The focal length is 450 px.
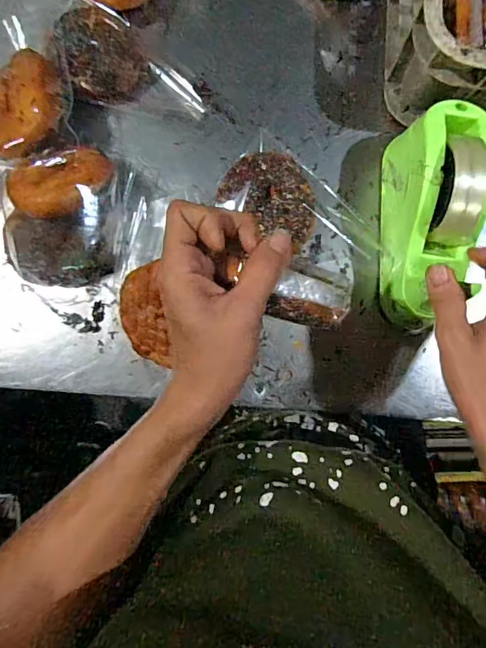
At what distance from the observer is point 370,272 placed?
460 mm

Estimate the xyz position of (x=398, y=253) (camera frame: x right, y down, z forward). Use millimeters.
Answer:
(148, -68, 413)

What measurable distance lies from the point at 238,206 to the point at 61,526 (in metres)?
0.29

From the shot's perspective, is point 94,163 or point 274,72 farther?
point 274,72

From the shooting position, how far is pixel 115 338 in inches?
18.75

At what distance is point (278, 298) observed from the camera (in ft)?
0.92

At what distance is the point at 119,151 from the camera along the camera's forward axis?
1.525 feet

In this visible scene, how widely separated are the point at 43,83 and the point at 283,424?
385 mm

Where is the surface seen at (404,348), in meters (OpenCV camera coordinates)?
(0.168, 0.024, 0.463)

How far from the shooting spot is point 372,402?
47.3cm

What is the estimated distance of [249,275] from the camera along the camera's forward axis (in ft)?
0.88

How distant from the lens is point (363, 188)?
18.39 inches

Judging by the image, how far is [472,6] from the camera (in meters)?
0.36

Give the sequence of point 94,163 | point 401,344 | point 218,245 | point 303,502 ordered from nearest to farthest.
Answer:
point 218,245 → point 303,502 → point 94,163 → point 401,344

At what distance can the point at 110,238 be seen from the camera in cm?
43.5

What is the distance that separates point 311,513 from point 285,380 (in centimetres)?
16.2

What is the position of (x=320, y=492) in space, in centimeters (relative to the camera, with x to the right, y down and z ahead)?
(5.7, 11.8, 33.9)

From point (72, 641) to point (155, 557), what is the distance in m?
0.06

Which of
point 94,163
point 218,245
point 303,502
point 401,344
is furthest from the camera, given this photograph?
point 401,344

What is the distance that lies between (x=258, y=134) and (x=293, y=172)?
0.07 m

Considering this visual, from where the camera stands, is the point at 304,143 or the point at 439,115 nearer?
the point at 439,115

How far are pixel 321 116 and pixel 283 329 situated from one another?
24.2 centimetres
